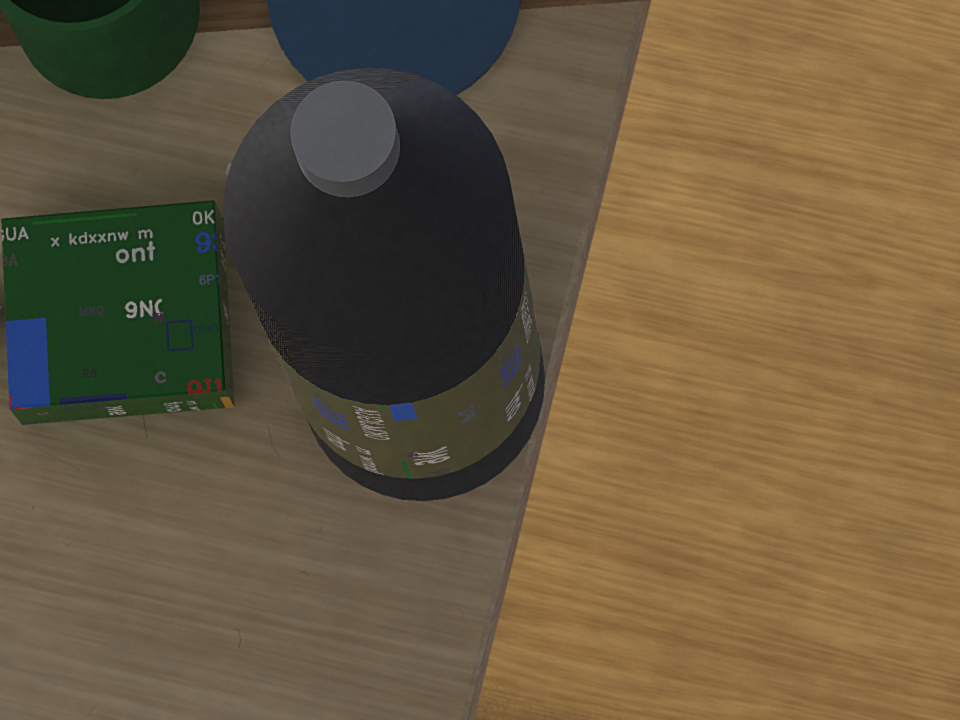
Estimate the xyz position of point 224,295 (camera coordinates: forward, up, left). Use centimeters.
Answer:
(140.2, 2.3, 9.2)

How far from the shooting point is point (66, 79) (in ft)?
4.654

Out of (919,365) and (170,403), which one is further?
(919,365)

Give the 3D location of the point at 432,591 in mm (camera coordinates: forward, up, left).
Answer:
(1385, -82, 17)

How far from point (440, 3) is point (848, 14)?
924 millimetres

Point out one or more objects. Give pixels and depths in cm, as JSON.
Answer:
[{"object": "box", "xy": [117, 313], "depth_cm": 138.7}]

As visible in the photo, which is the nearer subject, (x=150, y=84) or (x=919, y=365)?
(x=150, y=84)

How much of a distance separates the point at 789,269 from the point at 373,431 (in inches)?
40.55

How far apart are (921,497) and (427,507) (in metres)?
0.902

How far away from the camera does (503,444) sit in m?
1.360

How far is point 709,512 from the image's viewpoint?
2257 mm

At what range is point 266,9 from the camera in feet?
4.723

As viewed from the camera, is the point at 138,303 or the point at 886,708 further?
the point at 886,708

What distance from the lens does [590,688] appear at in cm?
223.7

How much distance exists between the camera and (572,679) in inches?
88.13

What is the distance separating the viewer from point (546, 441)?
89.45 inches

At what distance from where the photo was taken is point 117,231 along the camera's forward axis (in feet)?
4.575

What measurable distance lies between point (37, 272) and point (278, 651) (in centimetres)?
16.1
